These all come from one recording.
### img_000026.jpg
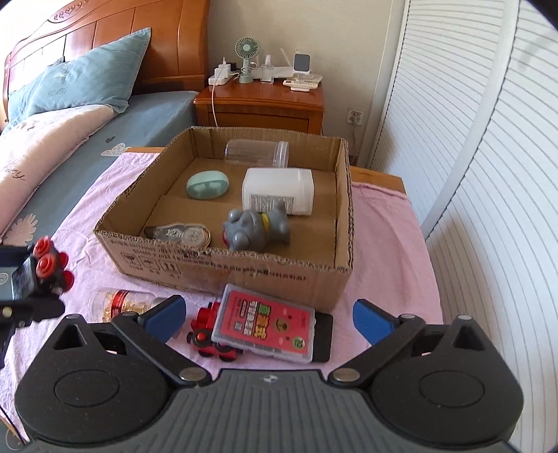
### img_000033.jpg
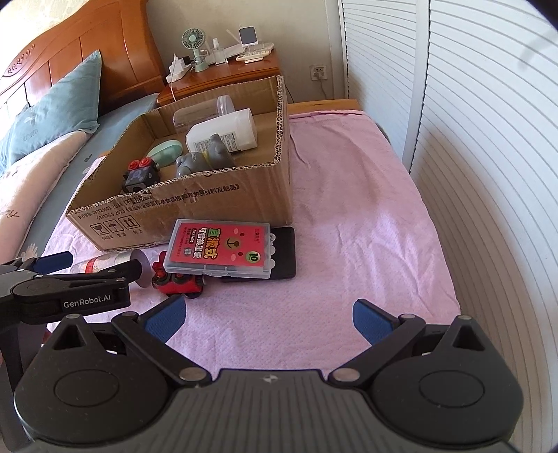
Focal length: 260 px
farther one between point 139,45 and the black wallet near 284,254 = Point 139,45
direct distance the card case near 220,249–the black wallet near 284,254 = 0.056 m
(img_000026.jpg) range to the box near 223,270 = 0.222 m
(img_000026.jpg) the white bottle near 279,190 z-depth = 0.295 m
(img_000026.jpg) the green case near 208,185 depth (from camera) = 0.338 m
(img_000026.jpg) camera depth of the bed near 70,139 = 0.609 m
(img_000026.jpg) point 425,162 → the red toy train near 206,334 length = 0.806 m
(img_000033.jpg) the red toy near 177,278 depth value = 0.212 m
